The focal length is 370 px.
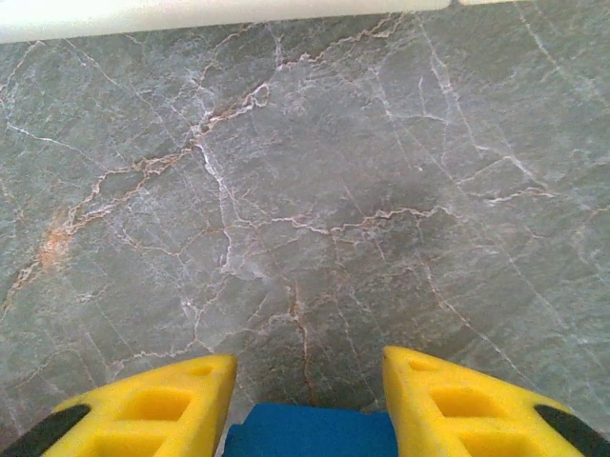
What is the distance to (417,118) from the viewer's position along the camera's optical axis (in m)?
0.100

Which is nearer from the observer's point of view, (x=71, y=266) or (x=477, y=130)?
(x=477, y=130)

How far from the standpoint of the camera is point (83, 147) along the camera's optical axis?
12.1 centimetres

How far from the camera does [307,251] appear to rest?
10.6 cm

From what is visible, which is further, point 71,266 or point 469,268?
point 71,266

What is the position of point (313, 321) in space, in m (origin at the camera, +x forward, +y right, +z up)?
(0.106, 0.001, -0.027)

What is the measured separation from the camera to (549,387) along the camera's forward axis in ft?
0.307

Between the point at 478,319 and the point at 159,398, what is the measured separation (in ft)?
0.256

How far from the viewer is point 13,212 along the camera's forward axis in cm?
12.6

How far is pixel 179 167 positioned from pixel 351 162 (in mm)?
52

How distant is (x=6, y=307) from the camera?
0.418ft

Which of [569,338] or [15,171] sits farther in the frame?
[15,171]

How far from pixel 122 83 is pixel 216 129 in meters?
0.036

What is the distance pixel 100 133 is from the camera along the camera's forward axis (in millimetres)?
119

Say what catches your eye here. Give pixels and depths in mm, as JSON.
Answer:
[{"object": "blue brick", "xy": [311, 430], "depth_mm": 93}]

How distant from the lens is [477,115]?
0.317 ft

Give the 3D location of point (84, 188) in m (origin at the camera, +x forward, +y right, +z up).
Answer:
(0.121, -0.073, 0.012)

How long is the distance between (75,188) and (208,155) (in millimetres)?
48
